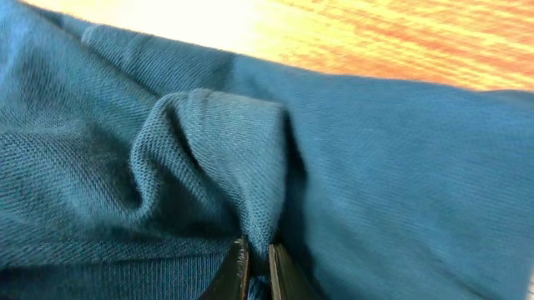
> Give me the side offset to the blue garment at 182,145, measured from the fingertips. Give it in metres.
0.03 m to the left to line up with the blue garment at 182,145.
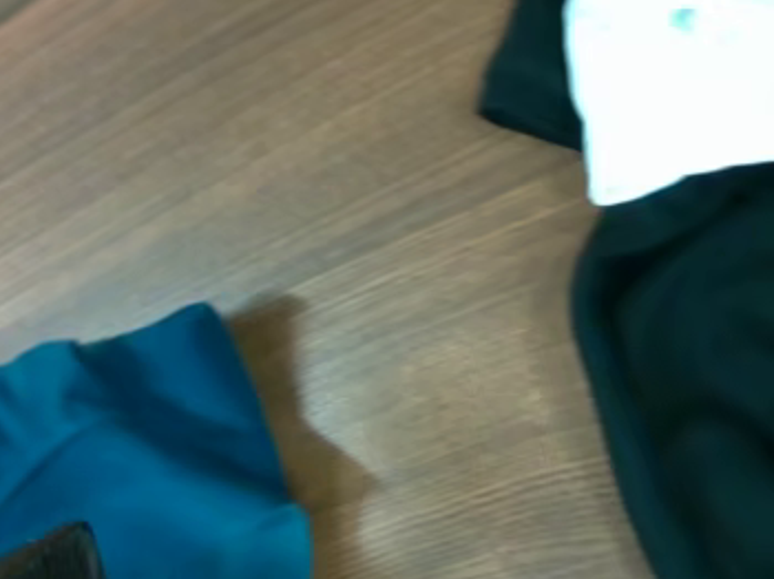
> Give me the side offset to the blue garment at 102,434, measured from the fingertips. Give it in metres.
0.14 m to the left to line up with the blue garment at 102,434.
